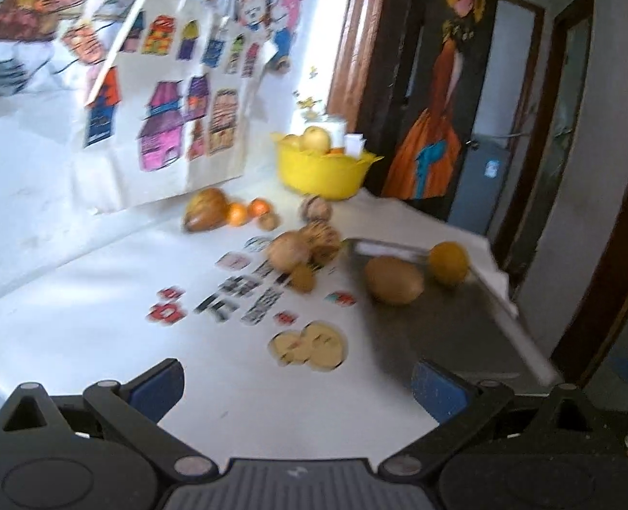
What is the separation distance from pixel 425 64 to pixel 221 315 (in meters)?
1.052

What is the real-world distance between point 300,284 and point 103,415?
28.8cm

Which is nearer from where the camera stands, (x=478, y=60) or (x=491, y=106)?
(x=478, y=60)

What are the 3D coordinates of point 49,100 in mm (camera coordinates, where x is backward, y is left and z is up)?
(-226, 226, 139)

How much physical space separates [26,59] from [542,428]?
1.201ft

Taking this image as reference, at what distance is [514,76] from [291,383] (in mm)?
2677

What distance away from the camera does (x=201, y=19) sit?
0.354 meters

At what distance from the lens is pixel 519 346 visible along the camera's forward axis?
1.104 feet

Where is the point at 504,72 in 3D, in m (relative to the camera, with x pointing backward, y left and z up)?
(-2.039, -1.359, 1.311)

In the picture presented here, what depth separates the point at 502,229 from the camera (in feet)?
7.754

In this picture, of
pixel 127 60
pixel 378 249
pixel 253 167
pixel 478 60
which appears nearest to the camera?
pixel 127 60

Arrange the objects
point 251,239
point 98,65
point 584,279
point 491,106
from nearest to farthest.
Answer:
point 98,65
point 251,239
point 584,279
point 491,106

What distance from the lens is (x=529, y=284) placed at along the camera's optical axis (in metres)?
1.586

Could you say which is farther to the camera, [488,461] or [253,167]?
[253,167]

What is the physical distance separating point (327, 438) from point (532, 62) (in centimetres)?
276.8

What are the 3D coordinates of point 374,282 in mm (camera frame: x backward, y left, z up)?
(-364, -62, -28)

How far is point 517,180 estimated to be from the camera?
2232 mm

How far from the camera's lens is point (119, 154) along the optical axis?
0.331m

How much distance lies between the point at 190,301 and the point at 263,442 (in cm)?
15.5

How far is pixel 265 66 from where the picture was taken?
0.572 meters

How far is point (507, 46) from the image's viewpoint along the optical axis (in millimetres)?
1956

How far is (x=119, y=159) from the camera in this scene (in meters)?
0.332

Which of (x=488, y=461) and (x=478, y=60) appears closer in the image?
(x=488, y=461)
